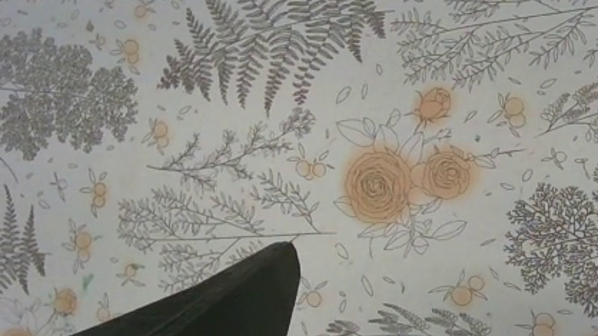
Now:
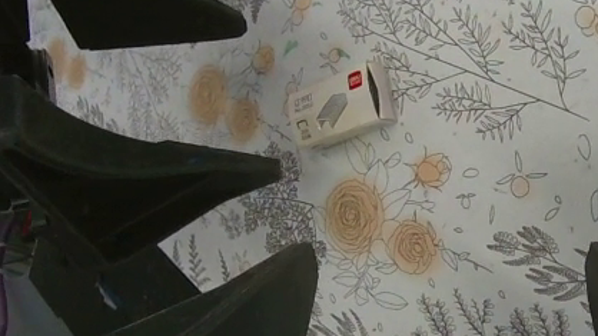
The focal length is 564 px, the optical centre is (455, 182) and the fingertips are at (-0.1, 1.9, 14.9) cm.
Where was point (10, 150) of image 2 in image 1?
out of view
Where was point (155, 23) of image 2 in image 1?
out of view
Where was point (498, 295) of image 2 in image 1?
out of view
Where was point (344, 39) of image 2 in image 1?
[133, 255]
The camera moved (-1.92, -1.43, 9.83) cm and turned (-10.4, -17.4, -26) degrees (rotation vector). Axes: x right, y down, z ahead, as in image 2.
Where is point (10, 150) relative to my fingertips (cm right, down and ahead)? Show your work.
Same point in image 1: out of view, so can't triangulate
Estimated depth: about 15.2 cm
Right of the camera: about -12.2 cm
Down from the camera: about -0.9 cm
From the fingertips = (right, down, depth) - fingertips = (-12.2, -0.9, 15.2) - (-0.1, 1.9, 14.9) = (-12.1, -2.8, 0.3) cm
Between the fingers? no
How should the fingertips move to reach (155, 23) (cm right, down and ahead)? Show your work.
Same point in image 1: out of view, so can't triangulate
Estimated depth: about 26.2 cm
Right of the camera: about -14.1 cm
Down from the camera: about -7.5 cm
From the fingertips = (right, down, depth) - fingertips = (-14.1, -7.5, 26.2) - (-0.1, 1.9, 14.9) = (-14.0, -9.4, 11.3) cm
Between the fingers? no
